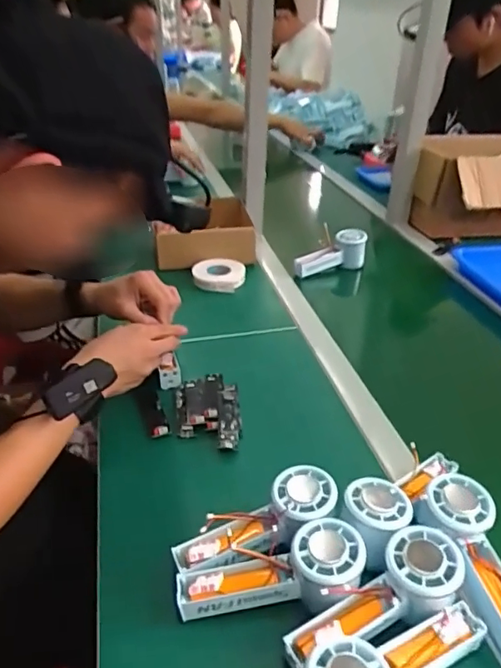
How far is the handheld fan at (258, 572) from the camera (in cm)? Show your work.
Opposite edges: (180, 618), (365, 546)
Actual span ≈ 16.0 cm
Span in the image = sqrt((365 - 180)^2 + (618 - 546)^2) = 199 px
Focal length ≈ 520 px
Depth = focal length * actual span / span in the image = 520 * 16.0 / 199 = 41.8 cm
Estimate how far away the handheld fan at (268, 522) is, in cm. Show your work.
Opposite edges: (177, 571), (334, 480)
Actual span ≈ 15.8 cm
Span in the image = sqrt((334 - 177)^2 + (571 - 480)^2) = 181 px
Depth = focal length * actual span / span in the image = 520 * 15.8 / 181 = 45.4 cm
